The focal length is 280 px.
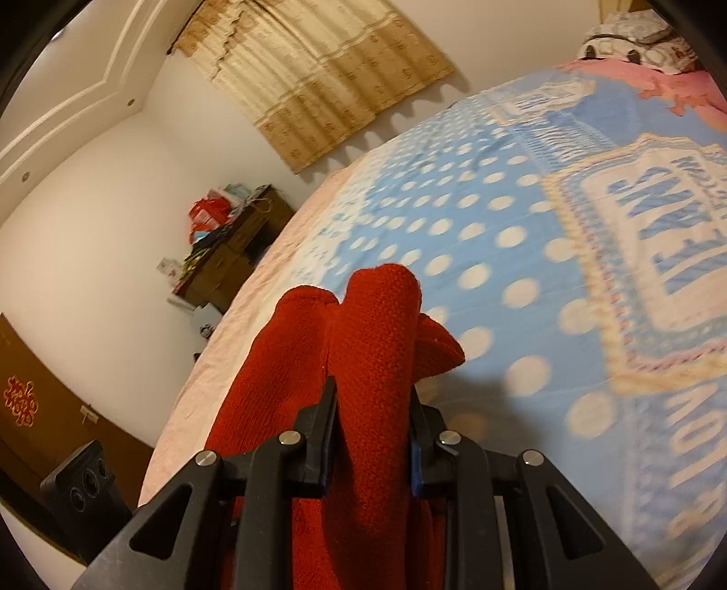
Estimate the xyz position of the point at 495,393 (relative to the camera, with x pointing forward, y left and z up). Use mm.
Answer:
(168, -88, -54)

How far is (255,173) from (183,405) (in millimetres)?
2312

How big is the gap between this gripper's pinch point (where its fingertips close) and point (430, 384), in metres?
0.096

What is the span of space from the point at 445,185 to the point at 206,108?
260.0 centimetres

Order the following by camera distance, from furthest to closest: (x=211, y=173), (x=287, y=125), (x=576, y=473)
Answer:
(x=211, y=173) > (x=287, y=125) > (x=576, y=473)

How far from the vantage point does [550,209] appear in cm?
22.4

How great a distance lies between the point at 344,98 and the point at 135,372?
2.447 m

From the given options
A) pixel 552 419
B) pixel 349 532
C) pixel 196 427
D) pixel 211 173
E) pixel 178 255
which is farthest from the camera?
pixel 211 173

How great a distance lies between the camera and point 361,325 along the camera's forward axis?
10.2 centimetres

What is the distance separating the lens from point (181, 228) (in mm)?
2022

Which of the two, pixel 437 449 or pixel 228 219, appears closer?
pixel 437 449

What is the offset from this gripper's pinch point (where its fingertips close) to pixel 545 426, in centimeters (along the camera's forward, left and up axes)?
(0.1, -10.5, -3.1)

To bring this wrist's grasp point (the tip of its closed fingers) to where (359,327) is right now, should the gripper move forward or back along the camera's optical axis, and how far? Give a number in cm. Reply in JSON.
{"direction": "back", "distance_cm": 2.7}

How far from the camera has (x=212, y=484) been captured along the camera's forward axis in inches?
2.13

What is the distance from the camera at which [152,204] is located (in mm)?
1805

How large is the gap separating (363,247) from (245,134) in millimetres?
2290

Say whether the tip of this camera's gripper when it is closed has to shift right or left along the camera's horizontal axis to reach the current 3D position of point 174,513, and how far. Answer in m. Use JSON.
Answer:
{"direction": "left", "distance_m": 0.050}

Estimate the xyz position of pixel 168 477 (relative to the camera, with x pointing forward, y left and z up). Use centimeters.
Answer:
(39.3, 40.7, -34.1)

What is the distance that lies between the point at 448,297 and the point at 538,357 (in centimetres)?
11.2

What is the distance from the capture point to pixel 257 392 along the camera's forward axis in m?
0.127

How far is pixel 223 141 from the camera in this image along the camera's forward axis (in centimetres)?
197.0

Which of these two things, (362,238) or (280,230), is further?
(280,230)

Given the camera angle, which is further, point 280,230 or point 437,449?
point 280,230

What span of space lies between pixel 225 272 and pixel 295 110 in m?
1.316

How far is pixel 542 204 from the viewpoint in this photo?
0.774 ft

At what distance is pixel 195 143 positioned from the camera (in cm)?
200.1

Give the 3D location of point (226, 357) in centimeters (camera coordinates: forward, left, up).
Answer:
(56.3, 30.8, -10.0)
